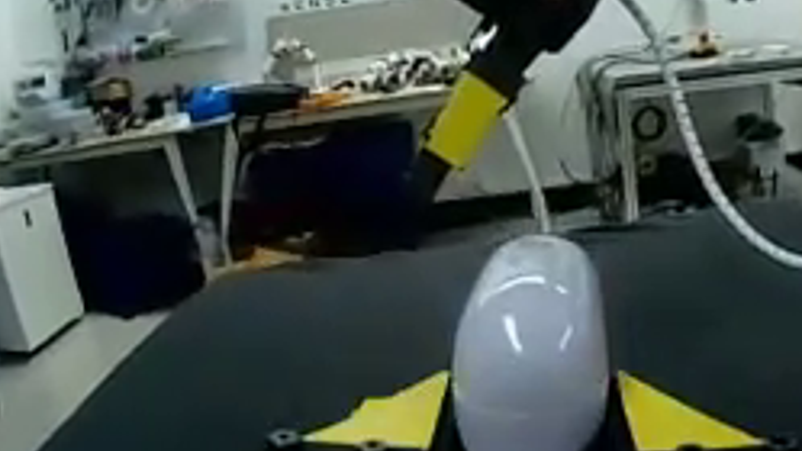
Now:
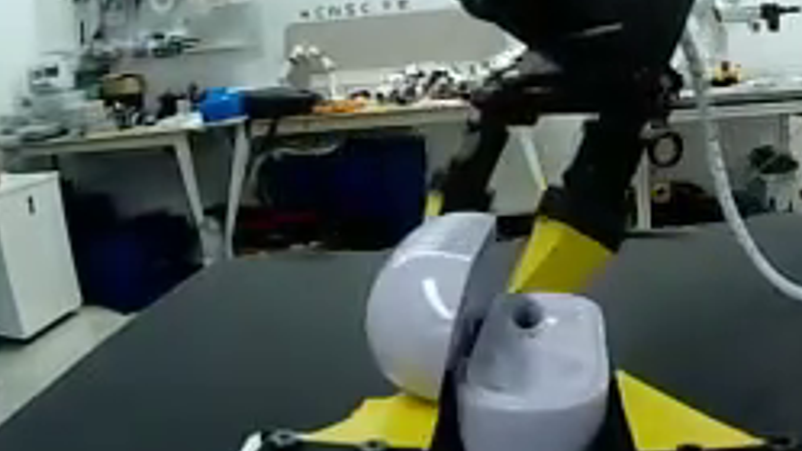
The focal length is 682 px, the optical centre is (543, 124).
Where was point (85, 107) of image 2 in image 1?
[73, 116]
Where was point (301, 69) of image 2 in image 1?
[284, 62]
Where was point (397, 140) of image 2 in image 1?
[384, 127]
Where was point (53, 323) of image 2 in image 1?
[56, 333]
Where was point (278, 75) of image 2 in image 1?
[262, 70]
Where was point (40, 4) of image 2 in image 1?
[21, 16]
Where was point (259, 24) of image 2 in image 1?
[240, 20]
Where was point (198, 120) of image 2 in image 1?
[186, 121]
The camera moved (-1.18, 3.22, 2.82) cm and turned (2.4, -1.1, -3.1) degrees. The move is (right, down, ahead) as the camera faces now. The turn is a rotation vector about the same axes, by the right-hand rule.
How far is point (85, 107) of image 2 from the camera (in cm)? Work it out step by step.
In image 1: (73, 116)
Lens distortion: too large to triangulate
Depth by eye ≈ 268.0 cm
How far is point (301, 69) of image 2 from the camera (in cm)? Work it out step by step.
In image 1: (284, 62)
Lens distortion: too large to triangulate
Depth by eye ≈ 295.6 cm
